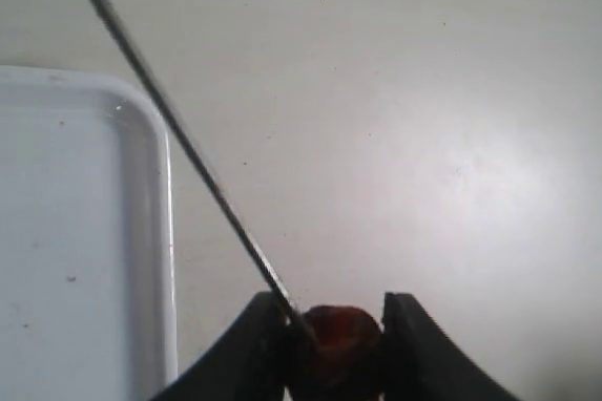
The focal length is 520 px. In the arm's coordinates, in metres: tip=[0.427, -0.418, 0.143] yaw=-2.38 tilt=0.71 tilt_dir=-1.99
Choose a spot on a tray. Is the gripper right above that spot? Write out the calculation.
Tray: pixel (89, 347)
Going straight down, the gripper lands at: (341, 330)
Gap right in the picture: about -0.019 m
Gap up in the picture: about -0.050 m
Picture right, in the arm's axes = (cos(yaw), sin(yaw)) = (cos(-2.38), sin(-2.38)) = (-0.724, -0.690)
Picture up, in the arm's axes = (-sin(yaw), cos(yaw)) = (0.690, -0.724)
Move = gap right * picture right + gap up * picture up = -0.019 * (-0.724, -0.690) + (-0.050) * (0.690, -0.724) = (-0.021, 0.049) m
Target = tip + move = (0.427, -0.418) + (-0.021, 0.049) = (0.406, -0.369) m
Length of the move = sqrt((-0.021)^2 + 0.049^2) = 0.053 m
Lined up (within 0.02 m)? 0.053 >= 0.02, so no
